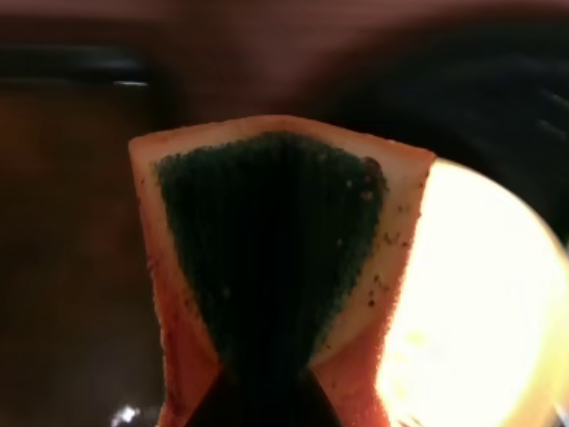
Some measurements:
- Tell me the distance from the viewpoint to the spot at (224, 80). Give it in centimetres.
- It's about 24.1 cm away.
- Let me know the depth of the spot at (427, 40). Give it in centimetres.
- Its depth is about 25.6 cm.
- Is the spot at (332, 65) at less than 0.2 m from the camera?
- no
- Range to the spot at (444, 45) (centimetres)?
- Looks like 25.6 cm.
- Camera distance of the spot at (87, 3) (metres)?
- Roughly 0.229 m.
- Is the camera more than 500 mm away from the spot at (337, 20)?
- no
